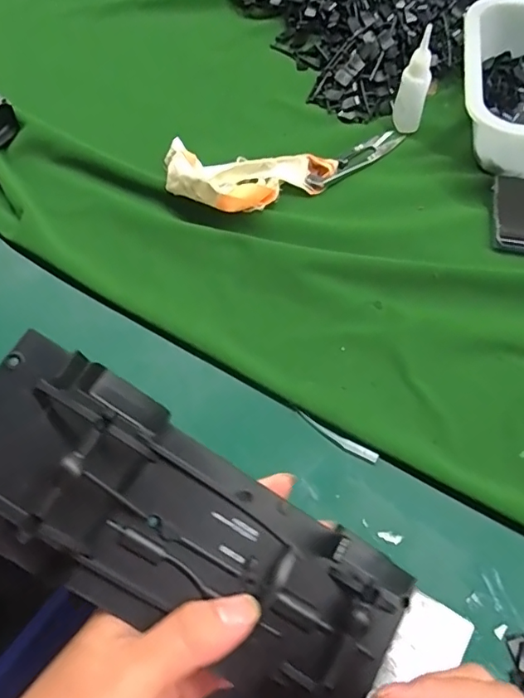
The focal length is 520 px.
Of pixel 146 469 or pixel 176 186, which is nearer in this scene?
pixel 146 469

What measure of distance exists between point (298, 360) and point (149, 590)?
7.52 inches

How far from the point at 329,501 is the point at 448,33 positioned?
443mm

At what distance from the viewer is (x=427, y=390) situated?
1.107ft

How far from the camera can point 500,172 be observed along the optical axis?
419mm

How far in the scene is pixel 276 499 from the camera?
8.40 inches

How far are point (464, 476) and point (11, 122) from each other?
45.9cm

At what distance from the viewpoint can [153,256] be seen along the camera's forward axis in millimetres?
387

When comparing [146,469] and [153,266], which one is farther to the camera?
[153,266]

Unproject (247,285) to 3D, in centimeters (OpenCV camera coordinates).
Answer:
(-1.1, -4.6, 37.4)

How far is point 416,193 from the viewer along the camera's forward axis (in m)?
0.42

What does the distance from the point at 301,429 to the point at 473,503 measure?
0.361ft

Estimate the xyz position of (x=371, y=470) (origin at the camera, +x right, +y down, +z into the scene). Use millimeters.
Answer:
(67, 74, 315)

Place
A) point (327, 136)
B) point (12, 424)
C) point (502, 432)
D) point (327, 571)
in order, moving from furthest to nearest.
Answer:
point (327, 136), point (502, 432), point (327, 571), point (12, 424)

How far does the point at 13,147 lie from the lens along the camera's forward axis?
0.45 m

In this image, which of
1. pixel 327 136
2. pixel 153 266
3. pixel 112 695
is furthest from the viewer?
pixel 327 136

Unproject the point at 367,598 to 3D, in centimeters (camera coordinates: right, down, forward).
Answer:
(4.2, 10.0, 20.7)

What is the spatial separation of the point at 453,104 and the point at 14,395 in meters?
0.46

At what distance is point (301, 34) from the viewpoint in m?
0.52

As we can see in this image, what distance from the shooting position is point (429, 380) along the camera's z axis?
0.34m

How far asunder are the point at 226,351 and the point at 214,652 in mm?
204

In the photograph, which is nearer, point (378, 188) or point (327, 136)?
point (378, 188)

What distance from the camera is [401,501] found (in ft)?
1.01
